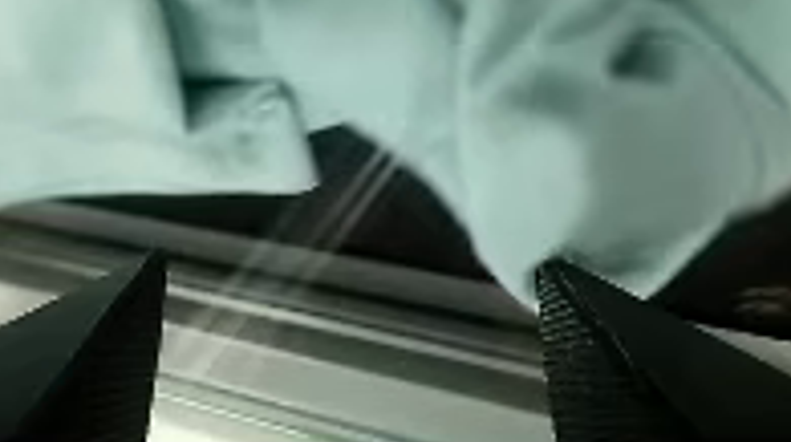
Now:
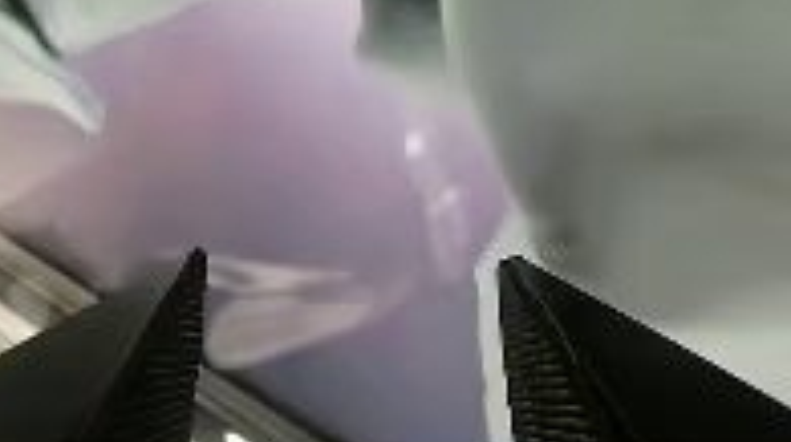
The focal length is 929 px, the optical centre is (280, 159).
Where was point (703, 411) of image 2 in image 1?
on the gripper
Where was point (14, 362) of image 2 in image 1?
on the gripper
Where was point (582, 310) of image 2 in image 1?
on the gripper
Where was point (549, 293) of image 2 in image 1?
on the gripper
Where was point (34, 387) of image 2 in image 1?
on the gripper
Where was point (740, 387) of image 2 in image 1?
on the gripper
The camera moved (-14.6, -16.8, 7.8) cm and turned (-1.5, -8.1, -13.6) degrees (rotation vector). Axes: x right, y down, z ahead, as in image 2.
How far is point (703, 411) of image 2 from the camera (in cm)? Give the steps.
In image 1: it moves with the camera, so can't triangulate
Estimated depth ≈ 11.1 cm
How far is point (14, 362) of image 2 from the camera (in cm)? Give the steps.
In image 1: it moves with the camera, so can't triangulate
Estimated depth ≈ 12.4 cm
